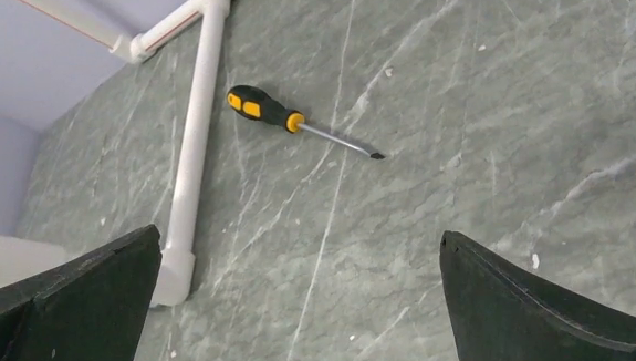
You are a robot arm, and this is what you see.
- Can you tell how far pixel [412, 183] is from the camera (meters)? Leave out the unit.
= 0.335
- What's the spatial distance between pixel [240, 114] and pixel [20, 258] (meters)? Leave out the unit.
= 0.221
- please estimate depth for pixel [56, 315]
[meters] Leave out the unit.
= 0.091
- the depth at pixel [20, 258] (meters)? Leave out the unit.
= 0.337
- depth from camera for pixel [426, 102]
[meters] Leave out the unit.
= 0.349
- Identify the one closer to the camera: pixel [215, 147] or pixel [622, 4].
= pixel [622, 4]
